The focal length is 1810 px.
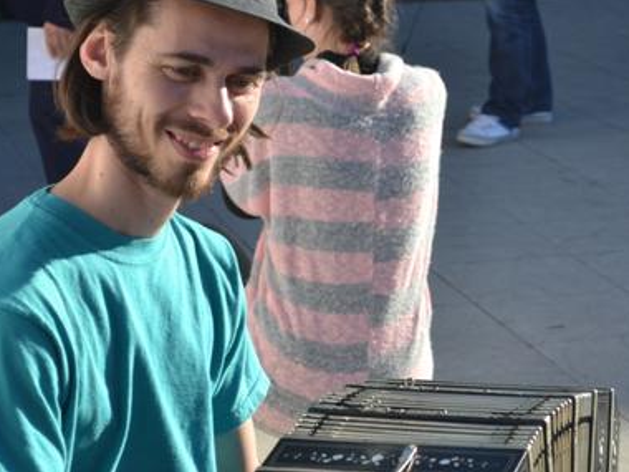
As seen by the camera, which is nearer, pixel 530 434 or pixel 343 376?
pixel 530 434

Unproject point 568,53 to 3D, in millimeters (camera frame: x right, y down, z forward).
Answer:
(1393, -998, 9953)

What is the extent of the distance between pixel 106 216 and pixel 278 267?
1498 millimetres

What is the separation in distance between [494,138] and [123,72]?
5.68 metres

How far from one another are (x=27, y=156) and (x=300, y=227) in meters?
4.10

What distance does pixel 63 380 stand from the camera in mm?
2276

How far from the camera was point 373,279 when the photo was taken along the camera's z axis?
3846 mm

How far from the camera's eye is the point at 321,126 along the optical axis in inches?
150

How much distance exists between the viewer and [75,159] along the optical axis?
18.2 feet

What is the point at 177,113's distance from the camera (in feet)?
7.88

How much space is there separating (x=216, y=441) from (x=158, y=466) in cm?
28

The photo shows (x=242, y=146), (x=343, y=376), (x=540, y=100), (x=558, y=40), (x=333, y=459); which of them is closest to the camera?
(x=333, y=459)

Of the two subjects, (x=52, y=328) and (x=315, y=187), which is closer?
(x=52, y=328)

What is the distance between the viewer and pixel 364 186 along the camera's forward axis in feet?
12.5

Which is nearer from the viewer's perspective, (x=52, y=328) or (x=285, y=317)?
(x=52, y=328)

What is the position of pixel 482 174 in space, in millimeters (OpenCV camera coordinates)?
(703, -256, 7586)

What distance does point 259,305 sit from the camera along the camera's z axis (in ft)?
13.1

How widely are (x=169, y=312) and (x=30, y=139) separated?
5692mm

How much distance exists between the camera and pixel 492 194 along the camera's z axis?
7.29 m

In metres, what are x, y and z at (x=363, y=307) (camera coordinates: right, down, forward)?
(0.10, 0.15, 3.83)

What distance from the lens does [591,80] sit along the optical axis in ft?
30.5

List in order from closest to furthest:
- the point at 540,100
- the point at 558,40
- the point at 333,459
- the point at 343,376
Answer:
the point at 333,459, the point at 343,376, the point at 540,100, the point at 558,40

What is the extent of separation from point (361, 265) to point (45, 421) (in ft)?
5.49
